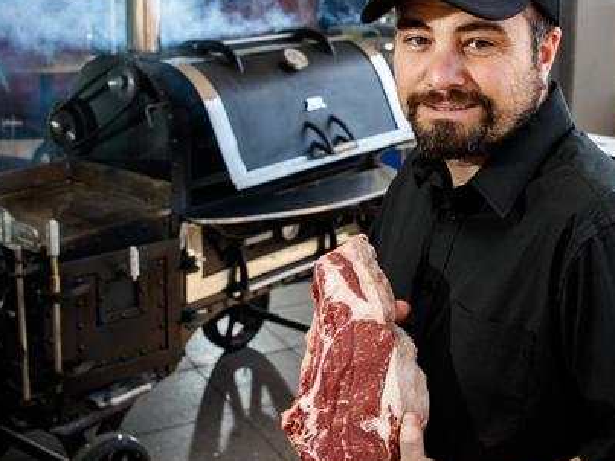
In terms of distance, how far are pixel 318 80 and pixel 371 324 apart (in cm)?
331

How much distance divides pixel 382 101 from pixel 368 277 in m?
3.51

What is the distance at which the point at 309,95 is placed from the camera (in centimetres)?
526

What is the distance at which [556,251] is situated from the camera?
1.92 meters

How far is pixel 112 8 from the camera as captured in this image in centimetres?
826

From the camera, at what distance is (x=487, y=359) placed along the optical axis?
6.58 feet

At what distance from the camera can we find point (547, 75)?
2129 millimetres

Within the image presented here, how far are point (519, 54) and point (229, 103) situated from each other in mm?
2891

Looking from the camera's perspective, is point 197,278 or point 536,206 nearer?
point 536,206

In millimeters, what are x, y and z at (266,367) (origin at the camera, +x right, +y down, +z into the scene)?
(-253, 839, 6355)

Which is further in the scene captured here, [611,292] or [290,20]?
[290,20]

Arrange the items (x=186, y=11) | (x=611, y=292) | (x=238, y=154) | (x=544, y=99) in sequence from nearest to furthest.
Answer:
(x=611, y=292) → (x=544, y=99) → (x=238, y=154) → (x=186, y=11)

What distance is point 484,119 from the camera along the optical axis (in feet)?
6.71

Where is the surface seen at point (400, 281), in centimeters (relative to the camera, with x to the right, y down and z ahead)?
(21, 12, 235)

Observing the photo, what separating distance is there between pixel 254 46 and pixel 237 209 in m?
0.98

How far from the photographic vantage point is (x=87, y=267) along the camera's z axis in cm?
432

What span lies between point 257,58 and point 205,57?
0.90 ft

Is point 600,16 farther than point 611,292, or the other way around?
point 600,16

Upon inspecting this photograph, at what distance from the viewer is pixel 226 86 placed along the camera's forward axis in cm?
486

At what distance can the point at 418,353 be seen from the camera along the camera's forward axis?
87.3 inches

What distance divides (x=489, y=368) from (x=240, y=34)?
636 centimetres

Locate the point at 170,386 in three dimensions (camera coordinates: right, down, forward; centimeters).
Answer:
(-81, 92, 609)

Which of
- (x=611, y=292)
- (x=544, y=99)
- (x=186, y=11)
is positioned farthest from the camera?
(x=186, y=11)
